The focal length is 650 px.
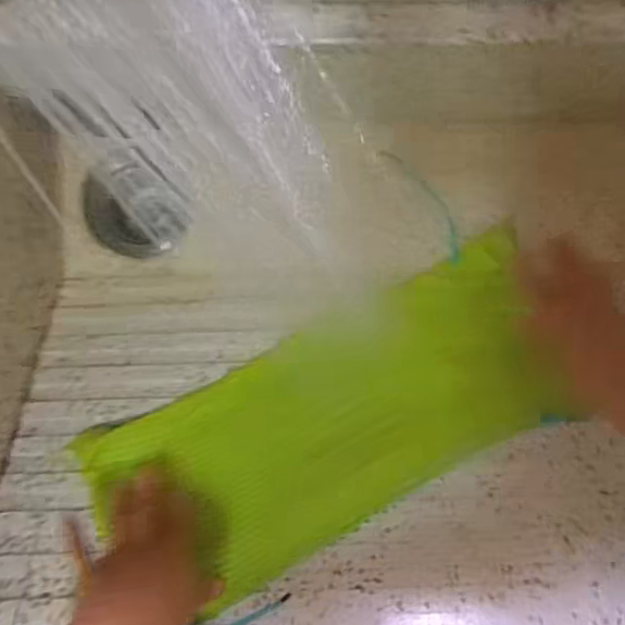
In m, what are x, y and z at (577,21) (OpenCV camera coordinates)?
(0.182, -0.194, 0.449)

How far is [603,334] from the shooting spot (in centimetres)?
52.9

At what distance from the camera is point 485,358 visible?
1.846ft

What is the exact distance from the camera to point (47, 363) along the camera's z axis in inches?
25.71

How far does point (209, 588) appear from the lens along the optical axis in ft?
1.606

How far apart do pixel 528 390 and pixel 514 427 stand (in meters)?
0.034

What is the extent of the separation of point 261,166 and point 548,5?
311mm

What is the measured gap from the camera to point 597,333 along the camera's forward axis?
0.528 meters

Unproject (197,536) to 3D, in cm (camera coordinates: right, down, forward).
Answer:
(-8.7, 17.7, 50.7)

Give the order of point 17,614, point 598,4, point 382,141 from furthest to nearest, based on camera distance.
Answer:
point 382,141 > point 17,614 > point 598,4

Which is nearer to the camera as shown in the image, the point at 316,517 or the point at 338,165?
the point at 316,517

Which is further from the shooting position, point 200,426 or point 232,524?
point 200,426

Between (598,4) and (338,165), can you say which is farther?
(338,165)

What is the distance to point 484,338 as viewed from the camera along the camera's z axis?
22.52 inches

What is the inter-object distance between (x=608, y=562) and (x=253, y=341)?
1.256 feet

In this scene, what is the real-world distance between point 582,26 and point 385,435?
1.113ft

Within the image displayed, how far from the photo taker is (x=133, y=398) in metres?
0.615

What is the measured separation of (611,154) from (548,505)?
34.4 centimetres

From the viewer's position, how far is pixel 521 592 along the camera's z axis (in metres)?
0.454

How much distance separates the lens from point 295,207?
0.682 metres

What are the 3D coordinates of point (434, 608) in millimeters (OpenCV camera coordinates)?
(92, 225, 460)

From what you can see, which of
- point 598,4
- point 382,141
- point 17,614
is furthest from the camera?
point 382,141

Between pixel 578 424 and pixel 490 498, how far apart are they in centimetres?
10.0
